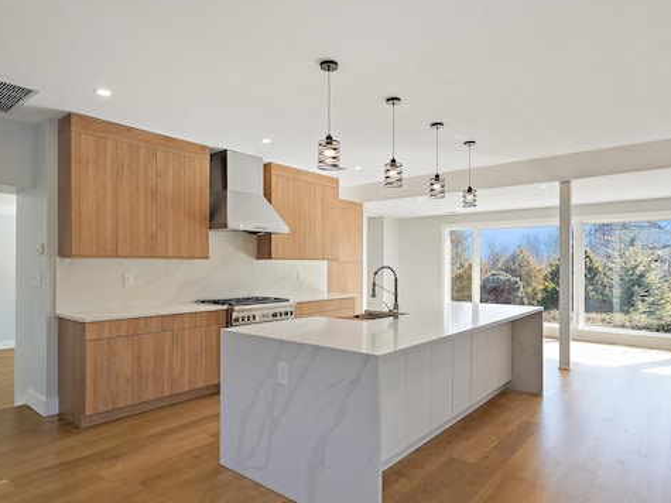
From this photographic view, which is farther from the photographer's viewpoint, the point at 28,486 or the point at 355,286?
the point at 355,286

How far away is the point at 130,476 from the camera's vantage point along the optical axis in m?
2.66

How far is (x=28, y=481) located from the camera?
103 inches

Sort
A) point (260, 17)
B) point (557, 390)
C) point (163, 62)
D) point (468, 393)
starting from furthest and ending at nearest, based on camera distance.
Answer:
point (557, 390)
point (468, 393)
point (163, 62)
point (260, 17)

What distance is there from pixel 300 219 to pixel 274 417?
139 inches

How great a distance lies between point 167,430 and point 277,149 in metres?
2.92

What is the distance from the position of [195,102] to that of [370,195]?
4.09 meters

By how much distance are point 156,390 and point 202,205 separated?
186 centimetres

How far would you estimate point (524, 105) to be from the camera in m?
3.46

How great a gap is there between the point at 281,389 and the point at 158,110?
96.9 inches

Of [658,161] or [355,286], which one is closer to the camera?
[658,161]

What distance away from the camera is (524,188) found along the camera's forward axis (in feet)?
19.2

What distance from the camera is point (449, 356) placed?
130 inches

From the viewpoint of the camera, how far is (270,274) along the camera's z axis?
580cm

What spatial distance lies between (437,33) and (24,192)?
151 inches

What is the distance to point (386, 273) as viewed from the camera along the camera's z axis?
961 cm

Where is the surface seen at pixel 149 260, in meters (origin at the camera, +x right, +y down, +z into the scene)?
(-1.88, 0.09, 4.47)

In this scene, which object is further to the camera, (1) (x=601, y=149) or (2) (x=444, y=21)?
(1) (x=601, y=149)

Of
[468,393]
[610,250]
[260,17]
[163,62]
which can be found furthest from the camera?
[610,250]

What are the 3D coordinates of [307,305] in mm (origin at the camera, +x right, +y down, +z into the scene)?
(-341, 657, 5377)

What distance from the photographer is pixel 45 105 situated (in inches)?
134

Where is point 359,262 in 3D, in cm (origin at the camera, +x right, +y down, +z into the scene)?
(42, 18, 767)

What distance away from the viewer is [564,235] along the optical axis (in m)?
5.34
